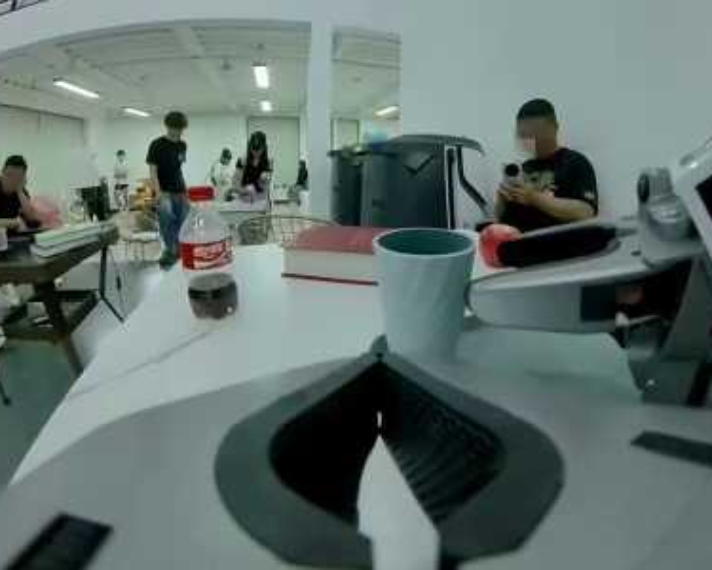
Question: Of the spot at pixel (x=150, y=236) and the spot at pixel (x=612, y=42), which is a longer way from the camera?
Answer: the spot at pixel (x=150, y=236)

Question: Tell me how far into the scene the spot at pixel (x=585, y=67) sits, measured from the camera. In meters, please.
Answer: approx. 0.83m

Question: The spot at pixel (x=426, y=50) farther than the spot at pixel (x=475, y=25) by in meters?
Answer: approx. 0.59m

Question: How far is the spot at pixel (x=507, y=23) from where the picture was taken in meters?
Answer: approx. 1.10m

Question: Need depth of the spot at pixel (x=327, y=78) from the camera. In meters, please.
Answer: approx. 2.31m

